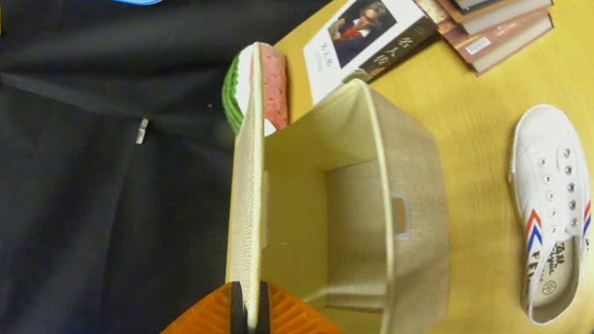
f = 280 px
What's nearer the camera in this picture, the spot at <301, 162> or the storage box at <421, 218>?
Answer: The storage box at <421, 218>
Need depth of the spot at <69, 318> from the camera.
Answer: Around 61.4 cm
Which is more close to camera, the magazine at <365, 34> or the spot at <442, 183>?
Answer: The spot at <442, 183>
Now find how far the storage box at <421, 218> is from the spot at <430, 157>.
Answer: Around 10.9 cm
Work out how much farther the spot at <363, 167> lies from the camera than the spot at <430, 157> does.
Answer: Around 11.7 cm
Need depth of the spot at <221, 186> from the camera.
Answer: Around 120.4 cm
Estimate depth: the spot at <73, 257>.
Answer: Around 72.2 cm
